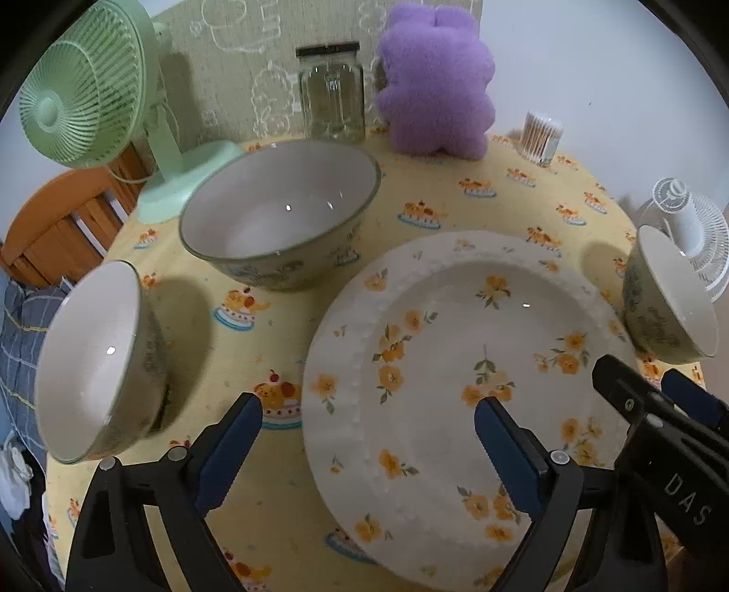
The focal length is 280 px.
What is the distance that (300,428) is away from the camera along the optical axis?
14.3 cm

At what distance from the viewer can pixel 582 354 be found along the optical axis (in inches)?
5.55

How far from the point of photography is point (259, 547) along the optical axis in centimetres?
10.7

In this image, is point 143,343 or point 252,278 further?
point 252,278

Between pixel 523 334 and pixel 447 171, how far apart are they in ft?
0.658

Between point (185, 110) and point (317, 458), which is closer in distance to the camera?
point (317, 458)

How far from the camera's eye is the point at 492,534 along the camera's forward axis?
0.304 feet

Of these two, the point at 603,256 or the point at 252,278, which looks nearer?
the point at 252,278

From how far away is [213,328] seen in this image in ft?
0.577

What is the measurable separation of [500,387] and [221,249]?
0.193 meters

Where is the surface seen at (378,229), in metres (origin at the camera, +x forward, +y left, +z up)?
(0.218, -0.009, 0.071)

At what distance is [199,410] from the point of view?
0.147m

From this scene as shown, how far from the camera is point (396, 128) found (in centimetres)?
26.5

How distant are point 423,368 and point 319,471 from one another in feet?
0.259

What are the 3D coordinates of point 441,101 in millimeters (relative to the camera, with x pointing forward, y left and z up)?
(223, -78, 228)

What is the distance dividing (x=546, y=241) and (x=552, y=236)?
0.046ft

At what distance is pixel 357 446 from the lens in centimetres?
11.1
